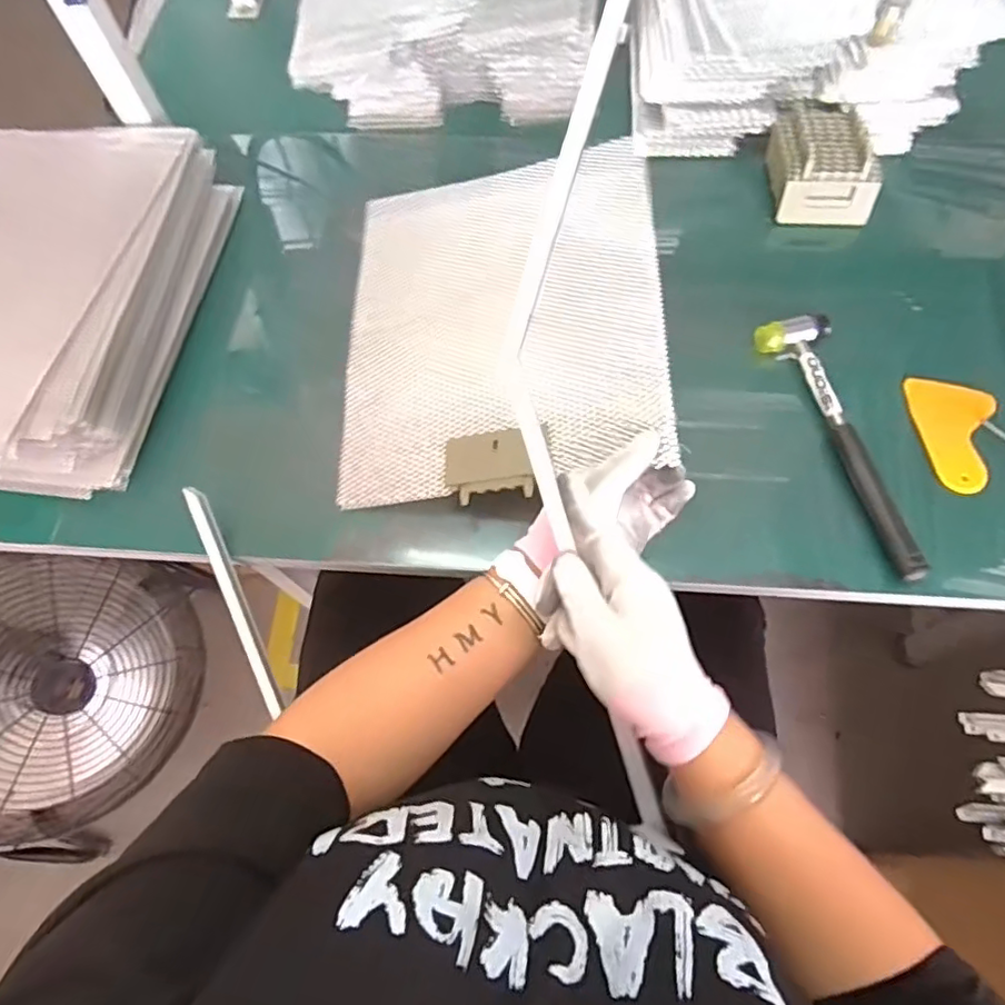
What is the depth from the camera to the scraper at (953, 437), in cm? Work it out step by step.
Opposite edges: (954, 383), (955, 494)
Real size parallel to the image plane ≈ 9.2 cm
Apparent size = √((955 - 954)² + (494 - 383)²) = 111 px
Focal length ≈ 640 px
Depth = focal length · real size / apparent size = 640 · 9.2 / 111 = 53.0 cm
